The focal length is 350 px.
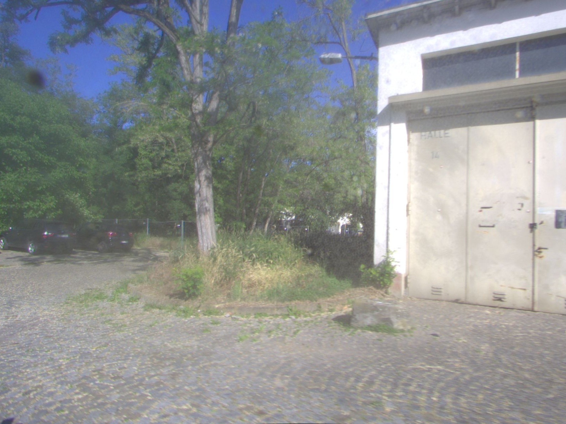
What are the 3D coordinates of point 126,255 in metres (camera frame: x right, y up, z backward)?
(-8.00, -2.16, -18.18)

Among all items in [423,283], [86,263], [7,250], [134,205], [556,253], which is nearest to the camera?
[556,253]

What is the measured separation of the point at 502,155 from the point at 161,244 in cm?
2357

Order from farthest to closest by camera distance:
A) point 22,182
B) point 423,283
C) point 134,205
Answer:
point 134,205 > point 22,182 > point 423,283

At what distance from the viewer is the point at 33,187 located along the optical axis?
2331cm

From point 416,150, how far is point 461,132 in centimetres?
88

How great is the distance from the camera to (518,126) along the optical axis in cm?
616

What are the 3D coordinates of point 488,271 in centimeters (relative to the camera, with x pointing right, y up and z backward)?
(381, -106, -623)

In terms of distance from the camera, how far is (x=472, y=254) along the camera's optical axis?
6385 millimetres

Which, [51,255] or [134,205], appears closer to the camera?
[51,255]

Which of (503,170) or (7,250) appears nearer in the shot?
(503,170)

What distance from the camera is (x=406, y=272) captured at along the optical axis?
22.9ft

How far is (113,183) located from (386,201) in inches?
1512

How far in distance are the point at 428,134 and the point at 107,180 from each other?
1631 inches

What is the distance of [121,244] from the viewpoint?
65.9ft

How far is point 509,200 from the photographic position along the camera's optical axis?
6.14 meters

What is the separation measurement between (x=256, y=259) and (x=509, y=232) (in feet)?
17.4

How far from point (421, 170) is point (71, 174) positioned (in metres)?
25.9

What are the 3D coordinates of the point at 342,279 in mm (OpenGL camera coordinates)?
(1479, -1599, -8446)

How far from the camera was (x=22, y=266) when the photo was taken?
1217 cm

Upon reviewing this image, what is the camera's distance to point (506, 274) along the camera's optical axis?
6.10 m

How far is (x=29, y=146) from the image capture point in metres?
22.1

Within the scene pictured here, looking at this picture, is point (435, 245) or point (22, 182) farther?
point (22, 182)
